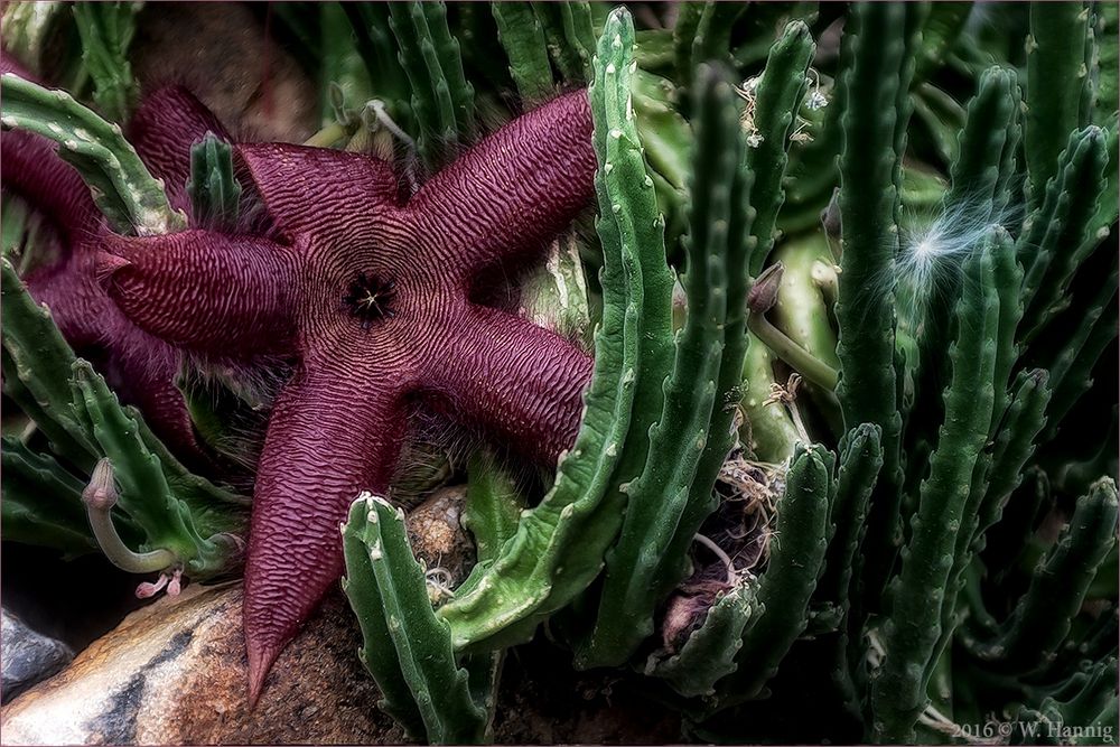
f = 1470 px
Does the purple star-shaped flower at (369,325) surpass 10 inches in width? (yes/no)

No

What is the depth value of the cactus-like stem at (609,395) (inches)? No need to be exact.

11

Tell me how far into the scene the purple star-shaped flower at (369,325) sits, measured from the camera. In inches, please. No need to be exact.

12

